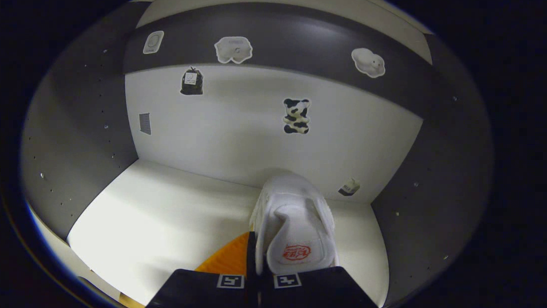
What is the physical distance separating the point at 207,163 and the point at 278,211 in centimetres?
15.3

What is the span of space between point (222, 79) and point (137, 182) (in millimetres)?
246

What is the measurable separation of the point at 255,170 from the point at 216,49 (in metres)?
0.202

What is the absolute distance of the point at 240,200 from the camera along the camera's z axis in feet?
0.766

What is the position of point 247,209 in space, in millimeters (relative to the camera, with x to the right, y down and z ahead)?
(-37, 93, 221)

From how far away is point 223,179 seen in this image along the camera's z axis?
10.22 inches

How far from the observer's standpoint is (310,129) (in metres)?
0.197

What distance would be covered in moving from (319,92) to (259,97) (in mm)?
71

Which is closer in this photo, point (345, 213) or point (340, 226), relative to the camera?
point (340, 226)

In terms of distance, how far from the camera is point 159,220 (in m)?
0.160

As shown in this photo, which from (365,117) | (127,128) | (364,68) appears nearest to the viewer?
(364,68)

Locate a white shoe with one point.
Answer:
(293, 226)

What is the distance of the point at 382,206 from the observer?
22.3 centimetres

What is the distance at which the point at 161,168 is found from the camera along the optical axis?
254 millimetres

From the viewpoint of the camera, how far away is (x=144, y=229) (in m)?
0.138

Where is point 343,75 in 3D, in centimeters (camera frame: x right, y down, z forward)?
(8.5, -10.4, 15.3)

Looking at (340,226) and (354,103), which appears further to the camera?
(340,226)

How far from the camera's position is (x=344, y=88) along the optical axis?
0.162 meters
